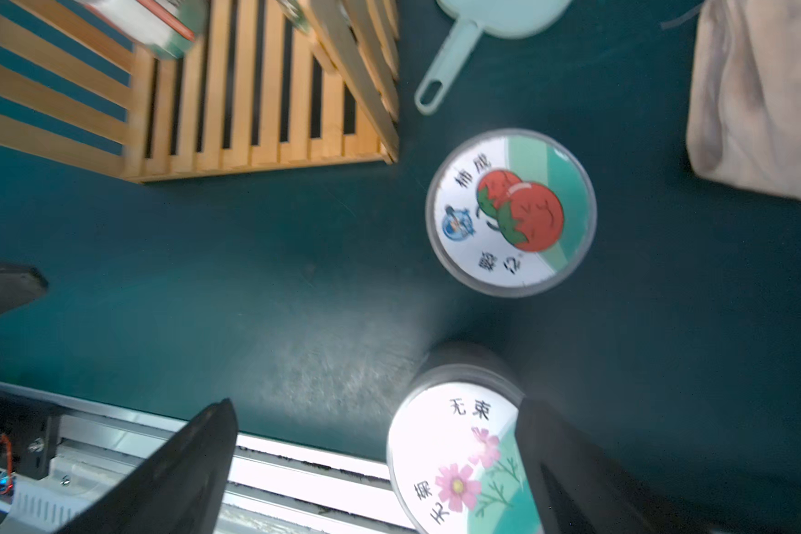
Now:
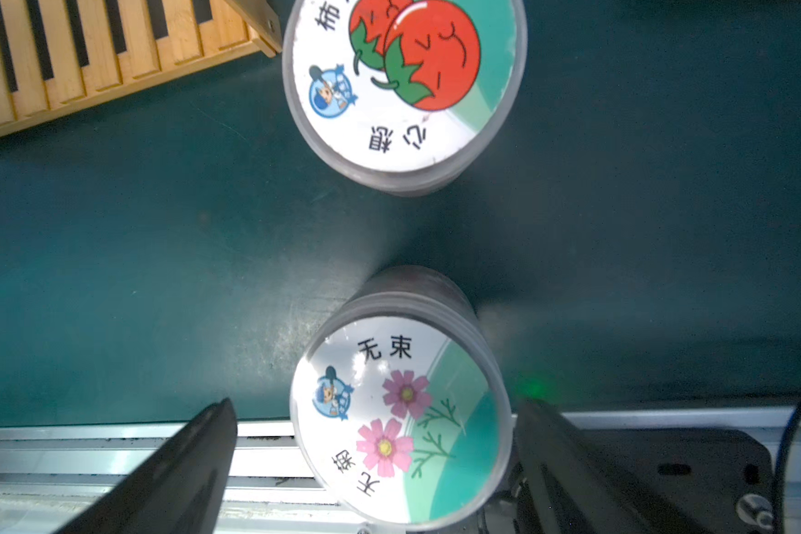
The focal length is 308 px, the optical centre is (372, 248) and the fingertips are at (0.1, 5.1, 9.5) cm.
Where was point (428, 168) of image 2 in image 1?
[518, 288]
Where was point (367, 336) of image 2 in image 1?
[457, 396]
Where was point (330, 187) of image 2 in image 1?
[416, 267]
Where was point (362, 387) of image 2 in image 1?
[447, 434]
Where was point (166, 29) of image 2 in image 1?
[320, 134]
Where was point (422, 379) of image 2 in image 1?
[494, 438]
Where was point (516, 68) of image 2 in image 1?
[587, 237]
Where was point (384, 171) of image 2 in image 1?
[486, 282]
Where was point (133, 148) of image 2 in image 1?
[268, 206]
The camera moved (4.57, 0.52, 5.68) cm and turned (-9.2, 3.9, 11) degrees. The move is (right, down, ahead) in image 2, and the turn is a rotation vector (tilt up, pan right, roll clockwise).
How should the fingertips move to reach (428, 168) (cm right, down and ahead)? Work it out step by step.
Same point in image 1: (518, 288)
Lens distortion: small
Without the rotation = (518, 288) rotated by (9.2, -3.9, -11) degrees = (493, 212)
Disparity in x = 493 - 428 = 65 px
Pixels from centre = 493 - 372 = 121 px
Depth = (focal length × move right - pixels from centre × move ahead) / disparity = (308 × 4.57 - 121 × 5.68) / 65 = (1407.56 - 687.28) / 65 = 720.28 / 65 = 11.1 cm
Right of the camera ≈ 2.0 cm
Down from the camera ≈ -2.7 cm
From the fingertips = (right, down, depth) - fingertips = (2.0, -2.7, 11.1) - (0.1, 5.1, 9.5) = (1.9, -7.8, 1.6) cm
Would the fingertips close on that exact spot? no
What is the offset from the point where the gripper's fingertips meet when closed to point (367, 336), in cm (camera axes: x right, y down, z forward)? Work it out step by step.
Same point in image 1: (457, 396)
Lens distortion: small
Without the rotation = (457, 396) rotated by (9.2, -3.9, -11) degrees = (451, 322)
Disparity in x = 451 - 367 = 84 px
Pixels from centre = 451 - 372 = 79 px
Depth = (focal length × move right - pixels from centre × move ahead) / disparity = (308 × 4.57 - 79 × 5.68) / 84 = (1407.56 - 448.72) / 84 = 958.84 / 84 = 11.4 cm
Right of the camera ≈ -0.2 cm
Down from the camera ≈ 3.1 cm
From the fingertips = (right, down, depth) - fingertips = (-0.2, 3.1, 11.4) - (0.1, 5.1, 9.5) = (-0.3, -2.0, 1.9) cm
Would the fingertips close on that exact spot? no
